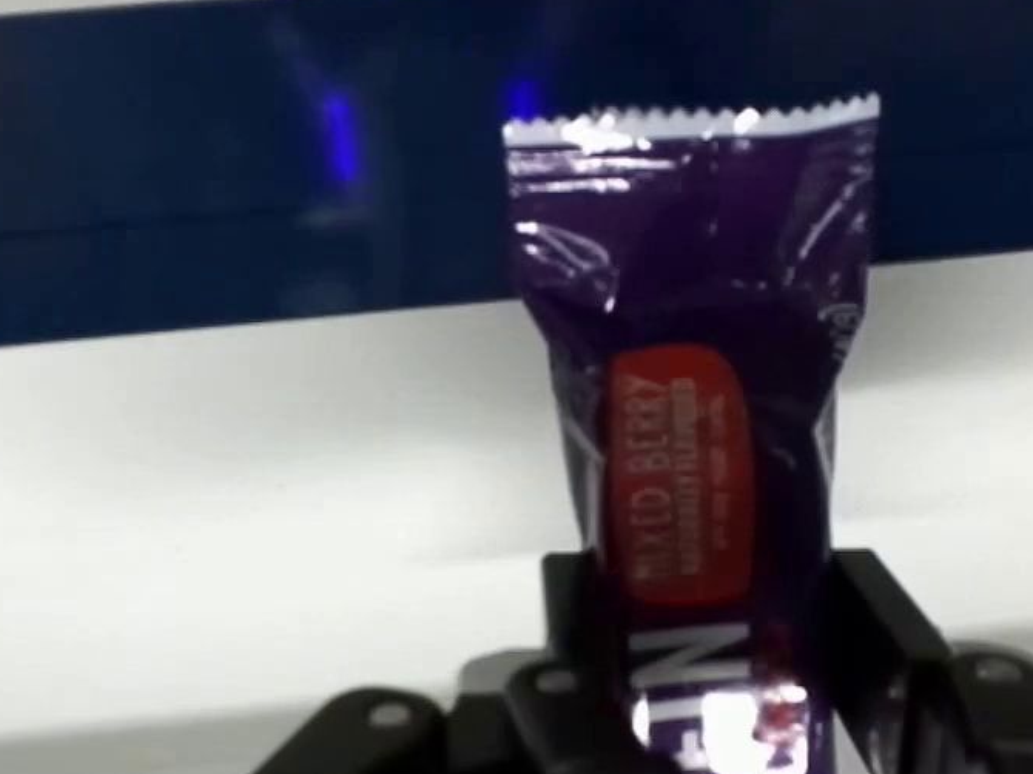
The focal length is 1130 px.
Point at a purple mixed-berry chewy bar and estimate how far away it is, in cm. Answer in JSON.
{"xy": [691, 215], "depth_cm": 14.1}
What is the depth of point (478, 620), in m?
0.335
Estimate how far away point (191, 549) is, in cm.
26.2
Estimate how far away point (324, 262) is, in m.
0.188
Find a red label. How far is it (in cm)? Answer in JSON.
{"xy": [677, 423], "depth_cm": 14.7}
